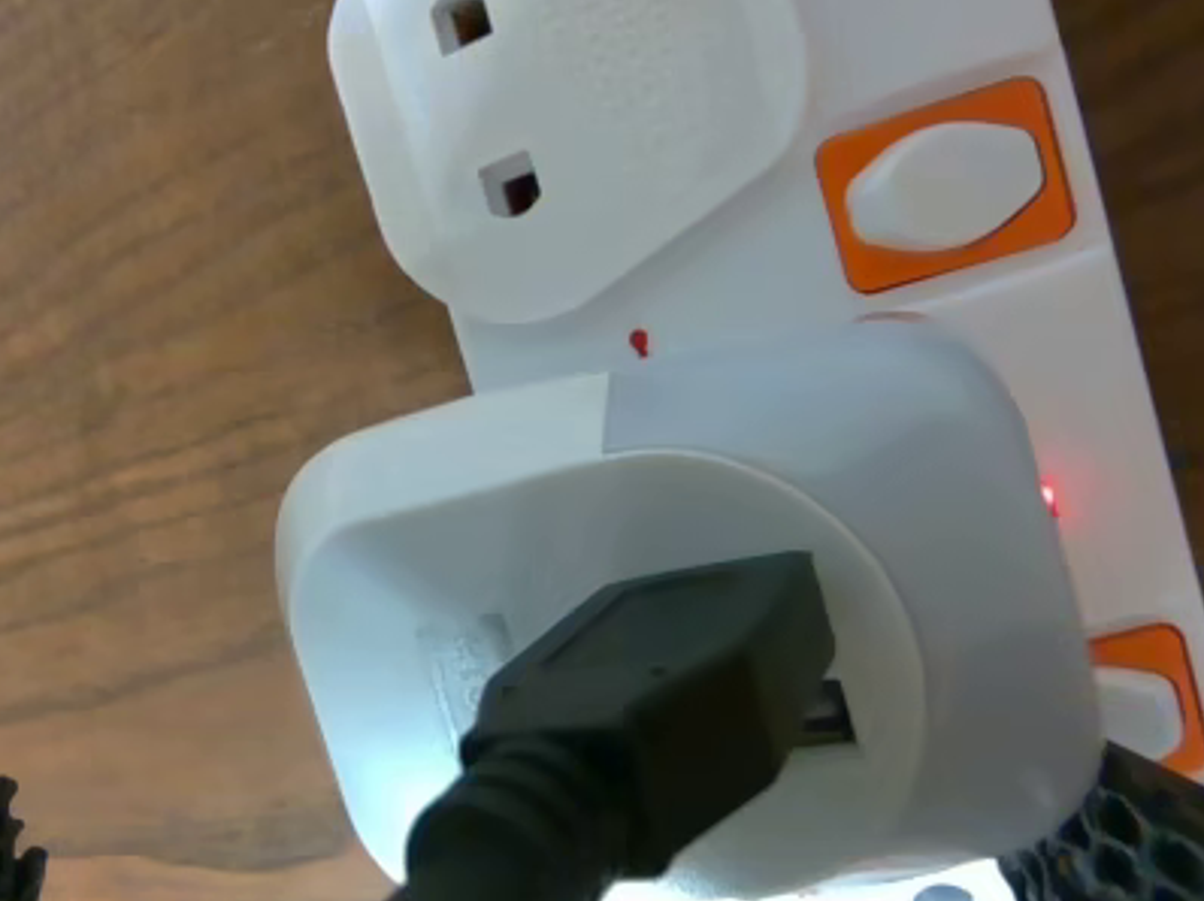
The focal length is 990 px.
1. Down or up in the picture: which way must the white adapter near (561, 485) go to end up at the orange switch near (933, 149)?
up
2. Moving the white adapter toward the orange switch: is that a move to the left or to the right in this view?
right
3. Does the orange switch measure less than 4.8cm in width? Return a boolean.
True
